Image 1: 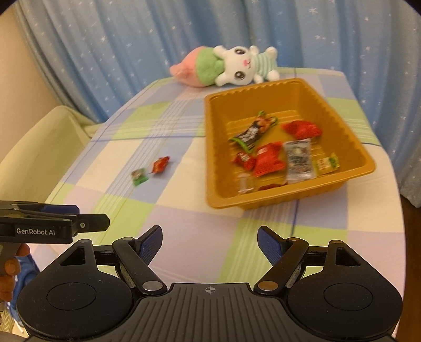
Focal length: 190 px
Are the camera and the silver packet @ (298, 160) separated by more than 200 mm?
yes
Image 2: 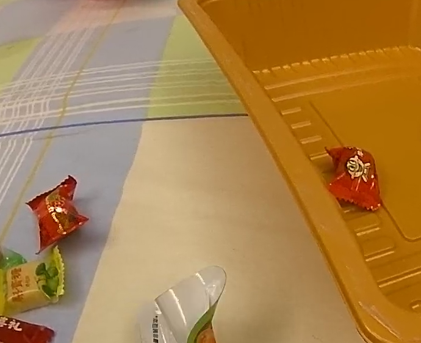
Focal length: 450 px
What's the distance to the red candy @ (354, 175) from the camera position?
226 mm
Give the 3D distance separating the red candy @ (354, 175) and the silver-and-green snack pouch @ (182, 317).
132 mm
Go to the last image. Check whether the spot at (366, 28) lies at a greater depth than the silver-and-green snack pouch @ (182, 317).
yes
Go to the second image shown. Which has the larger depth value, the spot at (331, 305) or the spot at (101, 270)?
the spot at (101, 270)
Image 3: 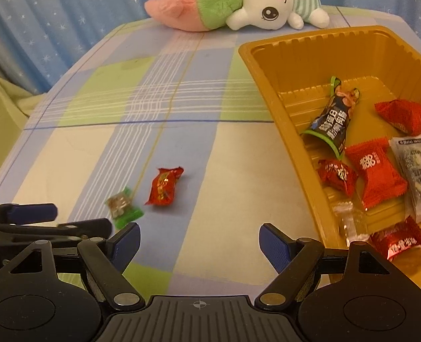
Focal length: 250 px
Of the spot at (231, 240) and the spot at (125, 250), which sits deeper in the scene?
the spot at (231, 240)
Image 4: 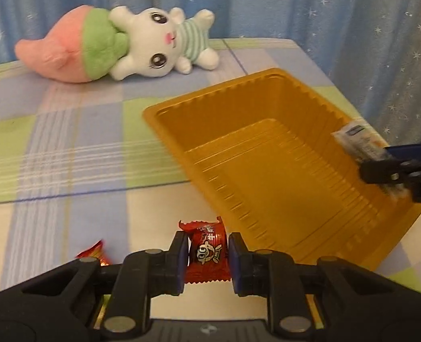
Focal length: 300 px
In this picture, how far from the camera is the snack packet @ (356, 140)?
233 mm
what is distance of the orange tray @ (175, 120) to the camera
342 mm
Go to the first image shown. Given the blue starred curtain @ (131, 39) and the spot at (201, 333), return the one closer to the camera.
the spot at (201, 333)
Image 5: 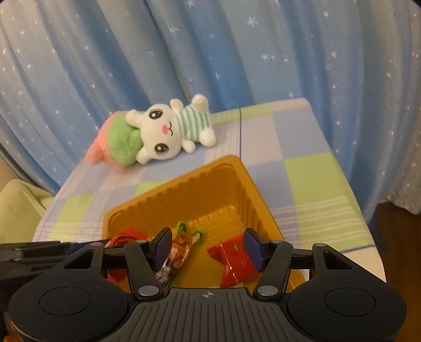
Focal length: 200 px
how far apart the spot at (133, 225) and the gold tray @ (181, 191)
92 mm
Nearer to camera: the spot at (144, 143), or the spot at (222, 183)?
the spot at (222, 183)
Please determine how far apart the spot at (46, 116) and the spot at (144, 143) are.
697 mm
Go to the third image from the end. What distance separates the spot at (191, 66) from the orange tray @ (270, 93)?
215 mm
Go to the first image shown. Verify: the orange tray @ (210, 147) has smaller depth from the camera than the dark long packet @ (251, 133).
yes
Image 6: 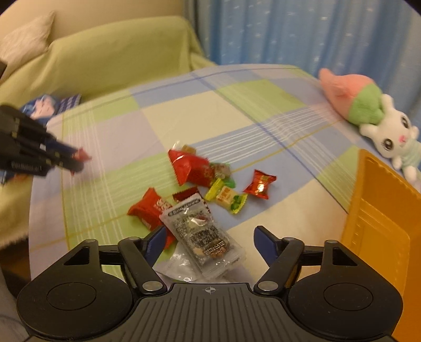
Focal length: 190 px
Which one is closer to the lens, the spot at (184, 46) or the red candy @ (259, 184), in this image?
the red candy @ (259, 184)
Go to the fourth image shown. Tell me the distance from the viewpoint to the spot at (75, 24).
407 mm
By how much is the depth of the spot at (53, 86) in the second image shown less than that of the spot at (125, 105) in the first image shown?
319 mm
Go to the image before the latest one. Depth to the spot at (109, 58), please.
551 mm
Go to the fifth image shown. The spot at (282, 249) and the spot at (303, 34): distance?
583 mm
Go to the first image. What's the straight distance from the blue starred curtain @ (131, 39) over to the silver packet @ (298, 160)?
928 mm
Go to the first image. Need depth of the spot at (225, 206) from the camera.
208 mm
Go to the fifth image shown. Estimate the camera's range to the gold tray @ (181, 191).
272 mm
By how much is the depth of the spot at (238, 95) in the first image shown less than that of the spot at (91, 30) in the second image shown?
84 mm
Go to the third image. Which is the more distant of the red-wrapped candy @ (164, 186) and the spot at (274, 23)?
the spot at (274, 23)
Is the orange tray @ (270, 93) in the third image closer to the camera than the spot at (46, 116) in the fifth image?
yes
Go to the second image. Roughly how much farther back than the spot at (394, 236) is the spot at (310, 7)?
103 mm
